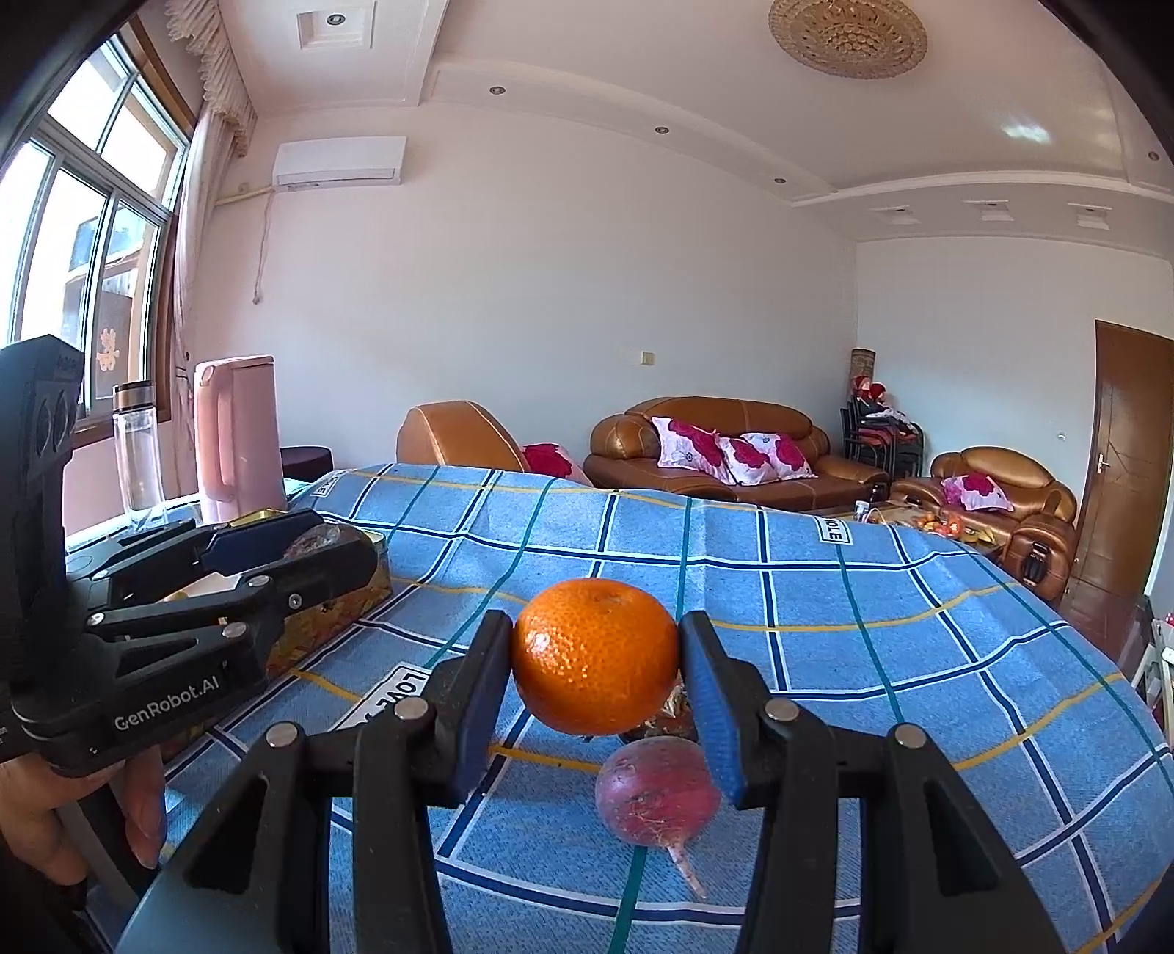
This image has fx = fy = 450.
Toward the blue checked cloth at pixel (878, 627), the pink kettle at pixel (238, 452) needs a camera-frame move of 67 centimeters to the right, 17 centimeters down and 13 centimeters back.
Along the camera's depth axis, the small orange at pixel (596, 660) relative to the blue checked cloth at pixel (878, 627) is closer.
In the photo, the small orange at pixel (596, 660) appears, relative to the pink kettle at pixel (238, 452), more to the right.
